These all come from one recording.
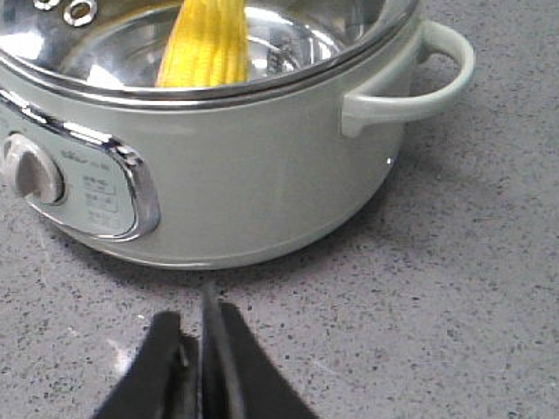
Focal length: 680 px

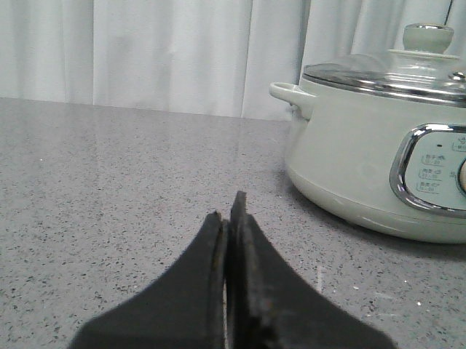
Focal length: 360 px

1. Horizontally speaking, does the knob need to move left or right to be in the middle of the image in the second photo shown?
left
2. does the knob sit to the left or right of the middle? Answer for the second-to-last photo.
left
